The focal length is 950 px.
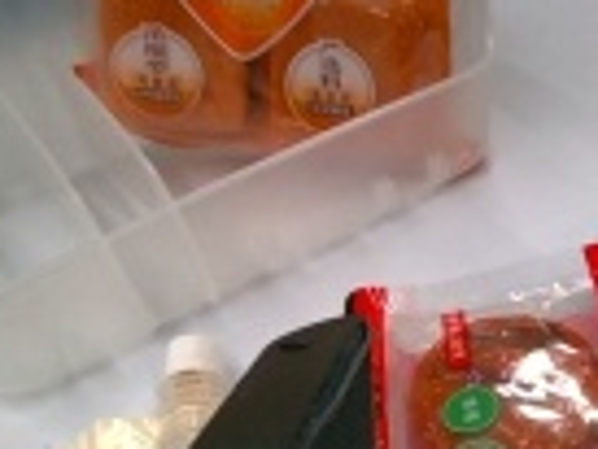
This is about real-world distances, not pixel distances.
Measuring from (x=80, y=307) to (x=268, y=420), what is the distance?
0.263m

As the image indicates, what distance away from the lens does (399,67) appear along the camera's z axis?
0.378 m

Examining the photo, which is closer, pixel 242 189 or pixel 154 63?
pixel 242 189

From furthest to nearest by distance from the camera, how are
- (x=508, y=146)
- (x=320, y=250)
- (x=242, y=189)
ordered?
(x=508, y=146) → (x=320, y=250) → (x=242, y=189)

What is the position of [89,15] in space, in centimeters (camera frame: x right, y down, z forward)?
(-7.9, -8.2, 41.7)

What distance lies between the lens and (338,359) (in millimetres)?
92

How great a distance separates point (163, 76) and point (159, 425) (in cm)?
14.9

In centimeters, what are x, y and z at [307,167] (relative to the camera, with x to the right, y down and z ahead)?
(0.4, -2.0, 34.7)

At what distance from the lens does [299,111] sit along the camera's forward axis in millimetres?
392

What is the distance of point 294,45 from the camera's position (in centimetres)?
38.5

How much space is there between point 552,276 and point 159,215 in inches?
5.11

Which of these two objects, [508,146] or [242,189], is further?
[508,146]

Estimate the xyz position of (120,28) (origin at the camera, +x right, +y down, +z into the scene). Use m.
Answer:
(-0.065, -0.075, 0.405)

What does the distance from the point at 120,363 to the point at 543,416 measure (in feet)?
0.521

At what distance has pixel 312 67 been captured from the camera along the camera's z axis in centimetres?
38.5

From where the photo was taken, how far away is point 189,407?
1.017ft

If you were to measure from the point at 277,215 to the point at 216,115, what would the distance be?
0.067 meters

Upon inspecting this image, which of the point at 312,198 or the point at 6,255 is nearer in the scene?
the point at 312,198

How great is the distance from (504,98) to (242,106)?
0.120 meters

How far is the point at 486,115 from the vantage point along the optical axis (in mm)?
379

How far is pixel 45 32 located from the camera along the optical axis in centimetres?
42.7

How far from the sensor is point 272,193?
0.347 meters

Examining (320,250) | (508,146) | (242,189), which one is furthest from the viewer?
(508,146)
